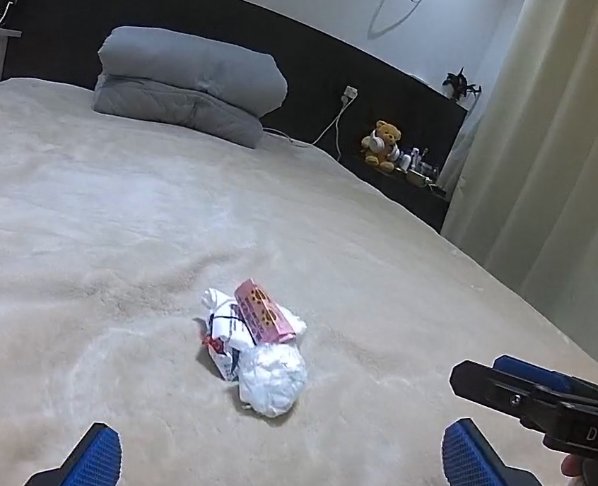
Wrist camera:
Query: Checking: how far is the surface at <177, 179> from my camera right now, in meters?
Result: The depth is 0.806 meters.
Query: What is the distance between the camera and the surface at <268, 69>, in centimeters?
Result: That's 155.6 centimeters.
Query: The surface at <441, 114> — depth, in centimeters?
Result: The camera is 239.9 centimeters from the surface at <441, 114>.
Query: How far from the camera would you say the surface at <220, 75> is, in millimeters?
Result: Maybe 1445 millimeters.
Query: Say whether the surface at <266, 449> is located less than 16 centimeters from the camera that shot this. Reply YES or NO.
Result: NO.
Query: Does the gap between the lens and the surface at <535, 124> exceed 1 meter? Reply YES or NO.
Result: YES.
